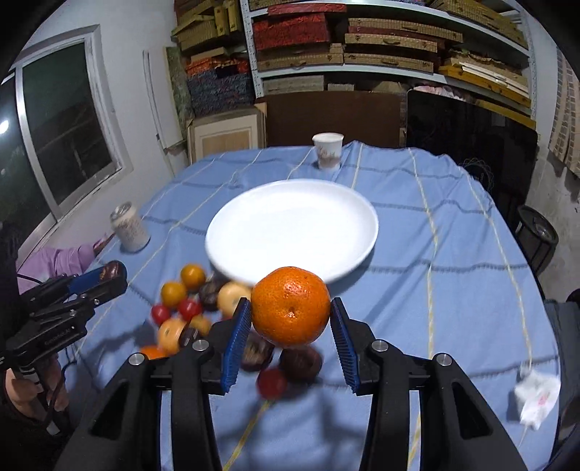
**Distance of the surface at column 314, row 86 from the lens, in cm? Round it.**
~110 centimetres

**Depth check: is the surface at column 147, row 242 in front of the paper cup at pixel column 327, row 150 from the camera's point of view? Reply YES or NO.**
YES

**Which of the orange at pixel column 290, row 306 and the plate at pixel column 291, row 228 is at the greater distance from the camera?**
the plate

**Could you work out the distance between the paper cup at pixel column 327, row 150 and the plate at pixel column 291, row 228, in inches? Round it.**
~10 inches

